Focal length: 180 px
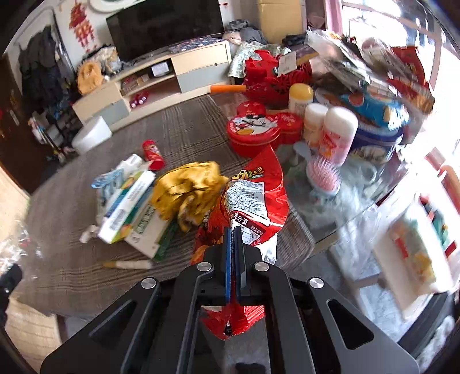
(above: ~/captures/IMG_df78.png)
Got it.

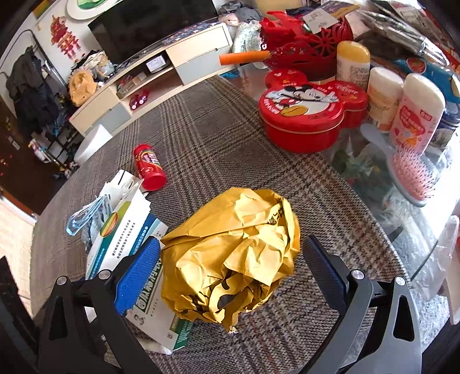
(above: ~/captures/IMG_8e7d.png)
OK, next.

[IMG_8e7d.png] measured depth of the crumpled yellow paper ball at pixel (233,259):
9.0 centimetres
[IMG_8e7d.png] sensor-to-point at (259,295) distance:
9.4 centimetres
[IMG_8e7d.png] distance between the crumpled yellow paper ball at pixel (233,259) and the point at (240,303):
3.4 centimetres
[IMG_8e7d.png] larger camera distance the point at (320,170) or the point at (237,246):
the point at (320,170)
